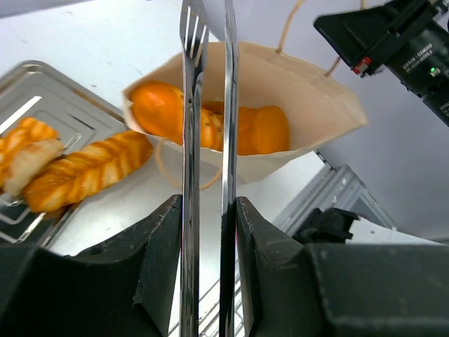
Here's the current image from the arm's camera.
I want a half-size crop that excludes the glossy orange braided baguette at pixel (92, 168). Which half do I discard, left or right?
1) left
2) right
Answer: 1)
In photo terms, if a rope tied to the paper bag at pixel (323, 110) is pulled rightwards, does the paper bag at pixel (323, 110) move toward the centre or away from the centre?
1) toward the centre
2) away from the centre
Answer: 2)
If a tag for the gripper must sit beside it facing the glossy orange braided baguette, should it go on the gripper's left or right side?
1) left
2) right
Answer: 1)
